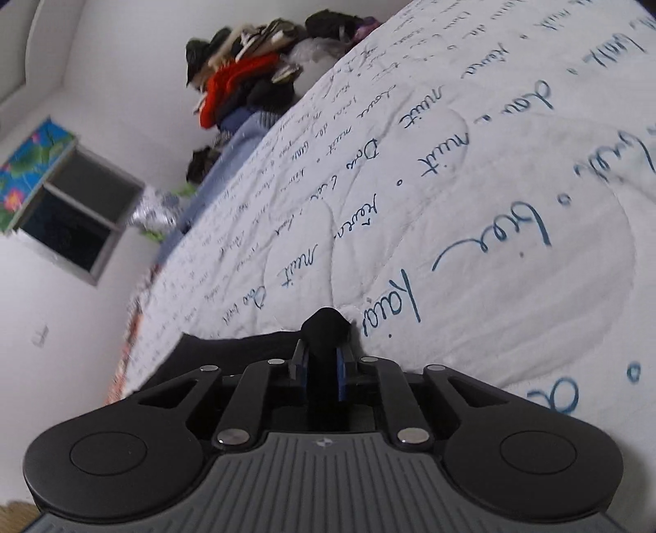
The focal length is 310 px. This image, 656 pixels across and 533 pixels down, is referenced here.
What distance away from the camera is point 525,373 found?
0.280ft

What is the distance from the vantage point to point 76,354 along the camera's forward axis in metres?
1.731

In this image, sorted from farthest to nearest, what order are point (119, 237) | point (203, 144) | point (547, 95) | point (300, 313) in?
1. point (203, 144)
2. point (119, 237)
3. point (300, 313)
4. point (547, 95)

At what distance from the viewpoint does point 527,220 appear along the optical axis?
0.107 meters

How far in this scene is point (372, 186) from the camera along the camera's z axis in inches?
8.40

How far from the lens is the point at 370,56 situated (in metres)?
0.378

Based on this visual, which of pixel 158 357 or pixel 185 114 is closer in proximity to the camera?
pixel 158 357

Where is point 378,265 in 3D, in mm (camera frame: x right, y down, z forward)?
(29, -6, 174)

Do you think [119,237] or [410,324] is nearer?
[410,324]

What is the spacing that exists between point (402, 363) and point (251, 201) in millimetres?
394

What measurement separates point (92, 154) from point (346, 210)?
3288 millimetres

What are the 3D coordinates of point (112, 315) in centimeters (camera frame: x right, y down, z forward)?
(-174.0, 31.3, 204.8)

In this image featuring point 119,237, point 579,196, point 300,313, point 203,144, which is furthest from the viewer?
point 203,144

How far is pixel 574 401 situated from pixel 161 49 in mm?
3089

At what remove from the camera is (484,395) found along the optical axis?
0.232 feet

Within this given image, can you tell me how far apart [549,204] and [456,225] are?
0.161 feet

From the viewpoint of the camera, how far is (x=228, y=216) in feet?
1.797

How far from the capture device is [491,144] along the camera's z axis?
13.7cm

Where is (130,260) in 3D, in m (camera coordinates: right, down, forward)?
(-1.704, -0.137, 2.283)

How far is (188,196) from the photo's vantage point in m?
2.463

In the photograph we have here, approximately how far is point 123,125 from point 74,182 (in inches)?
34.92

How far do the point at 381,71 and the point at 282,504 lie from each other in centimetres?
40.0

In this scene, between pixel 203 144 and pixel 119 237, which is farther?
pixel 203 144
